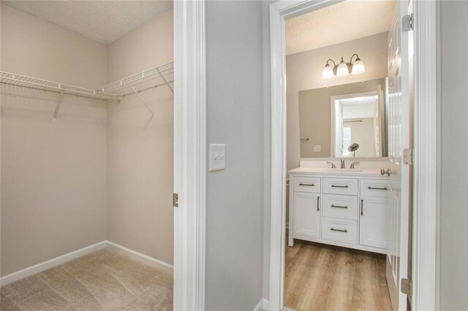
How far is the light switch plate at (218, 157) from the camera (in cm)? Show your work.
Edges: (217, 143), (217, 170)
Physical span ≈ 13.0 cm
Span in the image = 170 - 143 = 27 px
Focal length ≈ 220 px
Depth = focal length * physical span / span in the image = 220 * 13.0 / 27 = 105.9 cm
